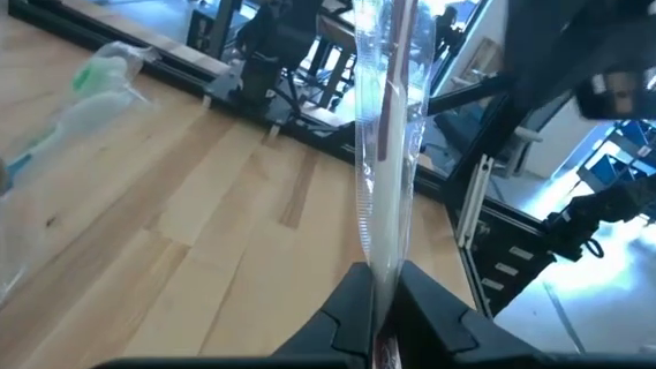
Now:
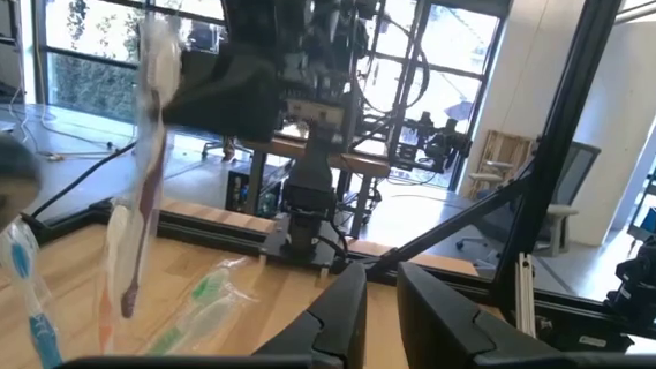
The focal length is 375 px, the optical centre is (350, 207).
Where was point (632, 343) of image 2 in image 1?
[554, 260]
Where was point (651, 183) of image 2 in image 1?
[615, 132]
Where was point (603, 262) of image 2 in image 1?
[546, 194]
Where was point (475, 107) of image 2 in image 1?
[478, 9]
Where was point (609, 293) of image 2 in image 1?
[550, 214]
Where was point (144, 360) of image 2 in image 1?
on the gripper
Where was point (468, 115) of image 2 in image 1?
[468, 15]
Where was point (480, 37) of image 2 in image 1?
out of view
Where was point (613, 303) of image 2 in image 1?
[551, 224]
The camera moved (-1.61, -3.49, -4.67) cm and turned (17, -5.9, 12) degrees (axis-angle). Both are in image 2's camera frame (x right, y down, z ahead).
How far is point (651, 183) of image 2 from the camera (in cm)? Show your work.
Match in image 1: (615, 132)
Lens distortion: small
Corrected for the turn = (615, 132) rotated by (-17, 5.9, -12) degrees = (654, 182)
Disparity in x = 654 - 651 = 3 px, too small to triangulate
Depth by eye ≈ 404.5 cm
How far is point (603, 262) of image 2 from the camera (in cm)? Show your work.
Match in image 1: (546, 194)
Lens distortion: small
Corrected for the turn = (546, 194) rotated by (-17, 5.9, -12) degrees = (607, 260)
Disparity in x = 607 - 603 = 4 px, too small to triangulate
Depth by eye ≈ 392.7 cm
